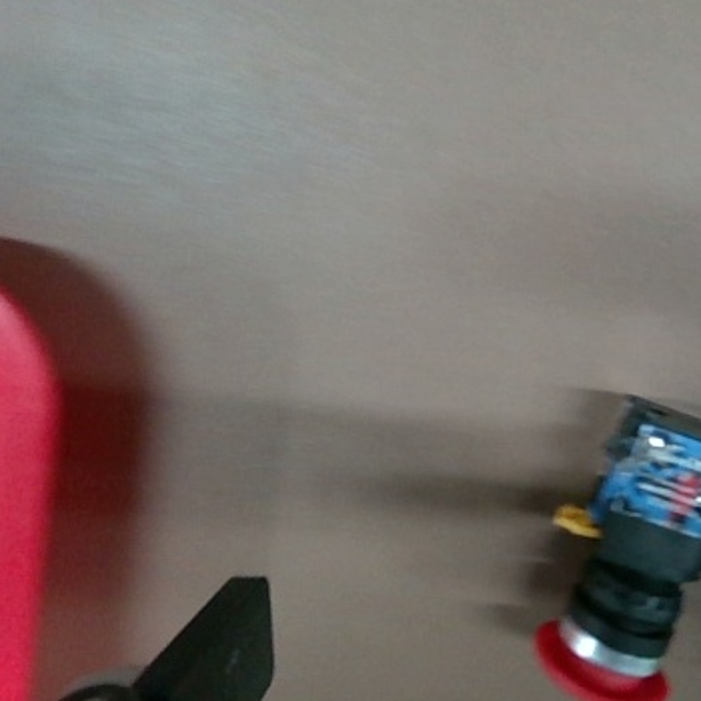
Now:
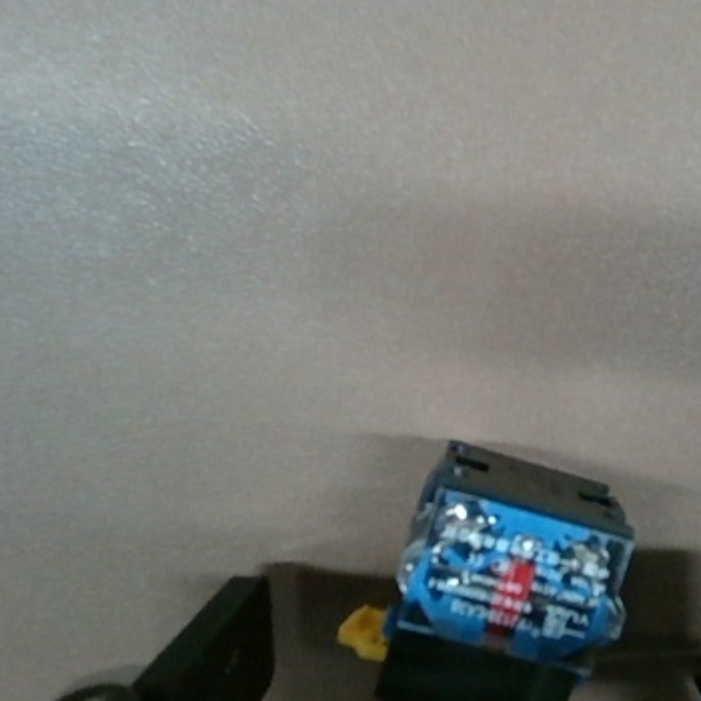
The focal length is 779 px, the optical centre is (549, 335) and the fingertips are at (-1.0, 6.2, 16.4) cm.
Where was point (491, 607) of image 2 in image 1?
[674, 502]
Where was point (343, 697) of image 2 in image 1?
[545, 570]
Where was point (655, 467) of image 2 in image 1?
out of view
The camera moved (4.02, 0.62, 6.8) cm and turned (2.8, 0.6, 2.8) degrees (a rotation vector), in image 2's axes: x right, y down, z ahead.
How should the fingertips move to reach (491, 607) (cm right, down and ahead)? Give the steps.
Same point in image 1: (674, 502)
Lens distortion: small
With the camera's turn undone = (674, 502) rotated by (-2.8, -0.6, -2.8) degrees = (676, 536)
Disparity in x = 676 - 491 = 185 px
Pixels from centre = 676 - 549 = 127 px
Depth = (focal length * move right - pixels from centre * move ahead) / disparity = (779 * 4.02 - 127 * 6.8) / 185 = (3131.58 - 863.6) / 185 = 2267.98 / 185 = 12.3 cm
Right of the camera = (x - centre x) * depth / focal length = (491 - 549) * 12.3 / 779 = -0.9 cm
Down from the camera = (y - centre y) * depth / focal length = (607 - 335) * 12.3 / 779 = 4.3 cm
From the fingertips = (right, down, depth) - fingertips = (-0.9, 4.3, 12.3) - (-1.0, 6.2, 16.4) = (0.1, -1.9, -4.1) cm
Would closing now pinch that exact spot? no
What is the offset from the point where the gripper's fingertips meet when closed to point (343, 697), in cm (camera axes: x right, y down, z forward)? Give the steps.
Same point in image 1: (545, 570)
Lens distortion: small
With the camera's turn undone = (545, 570) rotated by (-2.8, -0.6, -2.8) degrees = (549, 612)
Disparity in x = 549 - 343 = 206 px
Pixels from centre = 549 - 549 = 0 px
Depth = (focal length * move right - pixels from centre * move ahead) / disparity = (779 * 4.02 - 0 * 6.8) / 206 = (3131.58 - 0) / 206 = 3131.58 / 206 = 15.2 cm
Right of the camera = (x - centre x) * depth / focal length = (343 - 549) * 15.2 / 779 = -4.0 cm
Down from the camera = (y - centre y) * depth / focal length = (697 - 335) * 15.2 / 779 = 7.1 cm
From the fingertips = (right, down, depth) - fingertips = (-4.0, 7.1, 15.2) - (-1.0, 6.2, 16.4) = (-3.0, 0.9, -1.2) cm
Would closing now pinch that exact spot? maybe
